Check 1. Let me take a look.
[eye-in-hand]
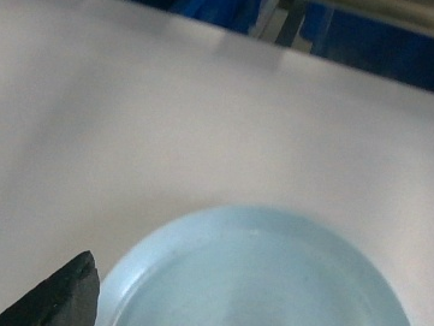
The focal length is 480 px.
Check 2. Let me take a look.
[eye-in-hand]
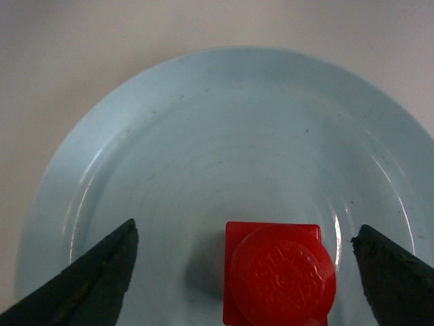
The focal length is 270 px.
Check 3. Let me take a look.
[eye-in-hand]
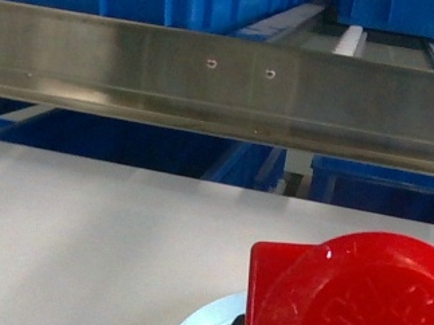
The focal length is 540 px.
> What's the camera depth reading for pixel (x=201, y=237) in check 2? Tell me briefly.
Approximately 0.123 metres.
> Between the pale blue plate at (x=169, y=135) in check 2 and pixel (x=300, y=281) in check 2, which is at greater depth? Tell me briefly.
That's the pale blue plate at (x=169, y=135) in check 2.
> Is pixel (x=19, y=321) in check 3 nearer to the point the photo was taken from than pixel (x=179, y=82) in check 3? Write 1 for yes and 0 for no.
1
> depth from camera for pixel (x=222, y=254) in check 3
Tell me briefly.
The depth is 0.513 metres.
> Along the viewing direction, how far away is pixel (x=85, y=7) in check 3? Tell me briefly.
Around 0.546 metres.
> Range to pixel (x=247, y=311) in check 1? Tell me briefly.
It's roughly 0.275 metres from the lens.
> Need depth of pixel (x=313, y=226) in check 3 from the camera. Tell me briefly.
That's 0.559 metres.
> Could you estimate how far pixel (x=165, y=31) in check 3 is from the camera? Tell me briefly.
That's 0.522 metres.
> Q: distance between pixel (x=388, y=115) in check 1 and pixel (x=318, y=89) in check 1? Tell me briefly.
That's roughly 0.061 metres.
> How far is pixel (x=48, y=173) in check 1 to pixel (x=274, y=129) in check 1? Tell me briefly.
My estimate is 0.161 metres.
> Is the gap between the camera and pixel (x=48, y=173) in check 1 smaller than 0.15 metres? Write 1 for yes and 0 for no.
0
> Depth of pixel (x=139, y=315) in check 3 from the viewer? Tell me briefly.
0.444 metres or so.
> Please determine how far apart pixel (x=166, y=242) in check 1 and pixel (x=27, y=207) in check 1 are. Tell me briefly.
About 0.093 metres apart.
